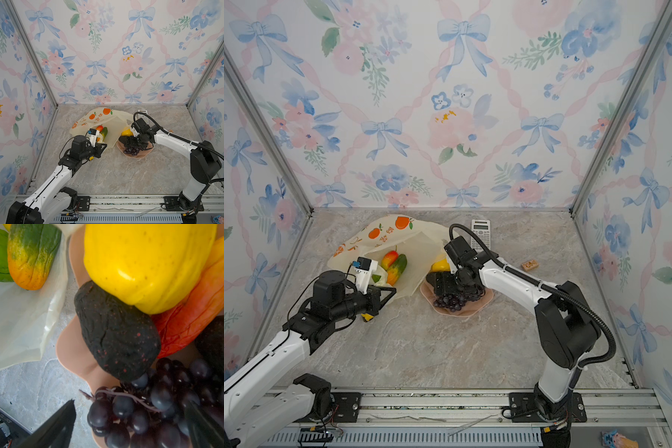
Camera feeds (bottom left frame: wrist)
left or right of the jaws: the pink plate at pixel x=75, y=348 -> left
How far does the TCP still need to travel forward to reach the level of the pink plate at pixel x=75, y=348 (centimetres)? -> 5.5
